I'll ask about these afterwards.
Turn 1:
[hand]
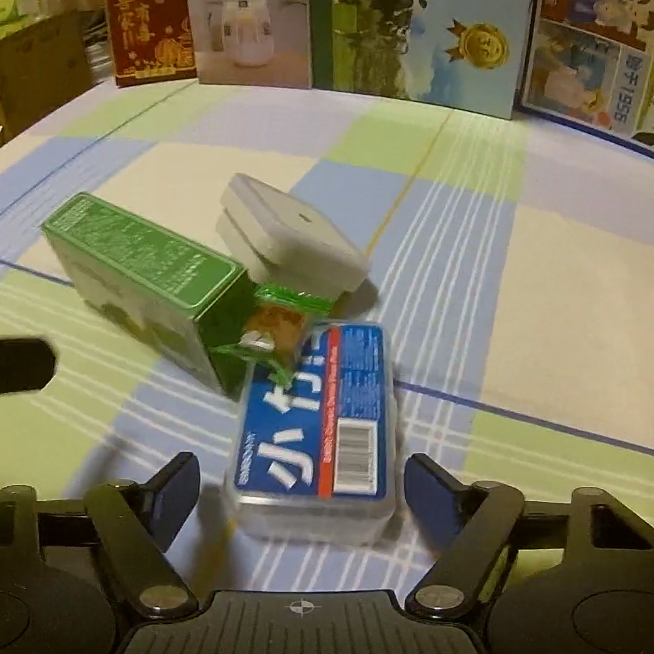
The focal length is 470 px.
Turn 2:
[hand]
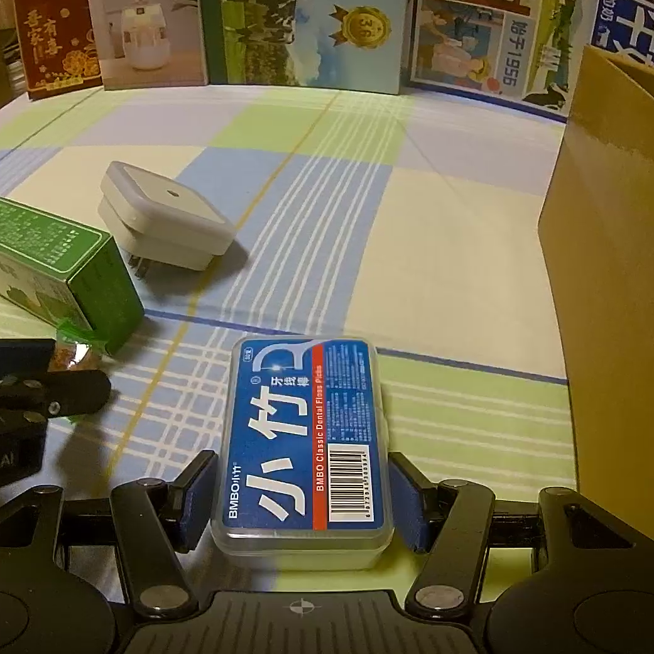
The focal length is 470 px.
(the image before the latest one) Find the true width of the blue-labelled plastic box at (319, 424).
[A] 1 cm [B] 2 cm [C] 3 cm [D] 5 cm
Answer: D
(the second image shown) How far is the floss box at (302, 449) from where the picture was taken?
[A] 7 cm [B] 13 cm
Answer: B
